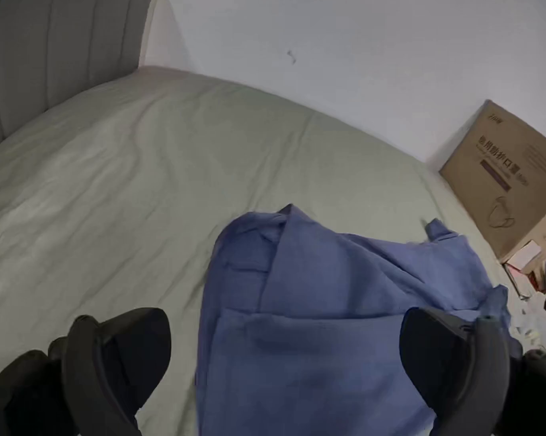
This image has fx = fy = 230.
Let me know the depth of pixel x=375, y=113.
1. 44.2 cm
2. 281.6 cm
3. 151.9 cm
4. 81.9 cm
4. 81.9 cm
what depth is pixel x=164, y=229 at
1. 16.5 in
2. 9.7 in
2. 9.7 in
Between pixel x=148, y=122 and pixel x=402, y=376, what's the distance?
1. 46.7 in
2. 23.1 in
2. 23.1 in
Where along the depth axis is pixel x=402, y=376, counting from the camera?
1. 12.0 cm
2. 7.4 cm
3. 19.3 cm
3. 19.3 cm
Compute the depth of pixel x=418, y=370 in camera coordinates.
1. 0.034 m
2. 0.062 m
2. 0.062 m
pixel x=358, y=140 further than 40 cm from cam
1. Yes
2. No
1. Yes
